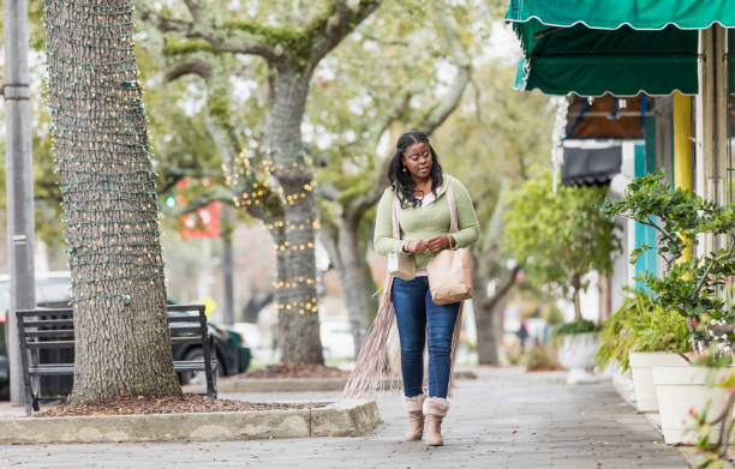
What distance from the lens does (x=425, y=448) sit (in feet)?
39.8

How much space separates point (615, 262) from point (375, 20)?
648 cm

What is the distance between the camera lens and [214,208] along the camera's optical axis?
5233 cm

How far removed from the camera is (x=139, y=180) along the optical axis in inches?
585

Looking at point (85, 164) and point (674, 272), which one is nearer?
point (674, 272)

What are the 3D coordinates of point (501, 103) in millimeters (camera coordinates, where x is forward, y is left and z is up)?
(53833, -3582, 3502)

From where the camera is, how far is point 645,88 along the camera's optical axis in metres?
16.6

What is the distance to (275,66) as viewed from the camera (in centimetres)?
2804

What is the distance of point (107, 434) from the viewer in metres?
13.4

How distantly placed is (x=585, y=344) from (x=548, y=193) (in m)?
5.10

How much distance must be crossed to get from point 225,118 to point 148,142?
13724mm

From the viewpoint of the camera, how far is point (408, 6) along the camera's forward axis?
100ft

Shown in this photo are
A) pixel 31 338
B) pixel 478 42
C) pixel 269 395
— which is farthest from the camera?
pixel 478 42

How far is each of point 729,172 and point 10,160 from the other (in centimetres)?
967

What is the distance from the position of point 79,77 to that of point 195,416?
113 inches

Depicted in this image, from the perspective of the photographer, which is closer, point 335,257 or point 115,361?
point 115,361

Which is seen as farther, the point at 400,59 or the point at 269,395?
the point at 400,59

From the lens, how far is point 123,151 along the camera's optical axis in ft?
48.4

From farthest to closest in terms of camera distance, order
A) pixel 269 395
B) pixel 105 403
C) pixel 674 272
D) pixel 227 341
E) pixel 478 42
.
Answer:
pixel 478 42, pixel 227 341, pixel 269 395, pixel 105 403, pixel 674 272

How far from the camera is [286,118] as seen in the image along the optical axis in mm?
28136

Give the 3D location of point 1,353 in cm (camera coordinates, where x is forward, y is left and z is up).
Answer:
(2516, 457, -149)

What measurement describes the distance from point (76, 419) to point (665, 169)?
842cm

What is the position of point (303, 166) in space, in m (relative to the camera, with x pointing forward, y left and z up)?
(28.30, 0.90, 0.96)
